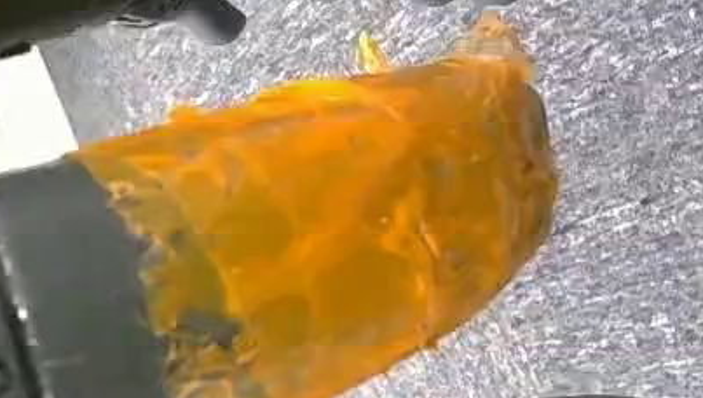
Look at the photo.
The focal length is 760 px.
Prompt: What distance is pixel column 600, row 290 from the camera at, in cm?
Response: 56.8 cm

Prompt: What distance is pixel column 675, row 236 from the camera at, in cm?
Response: 51.8 cm

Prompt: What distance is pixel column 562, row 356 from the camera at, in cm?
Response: 60.6 cm

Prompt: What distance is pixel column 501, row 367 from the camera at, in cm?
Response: 64.9 cm

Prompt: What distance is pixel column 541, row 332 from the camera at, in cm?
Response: 61.3 cm

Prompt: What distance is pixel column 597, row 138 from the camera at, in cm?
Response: 53.9 cm

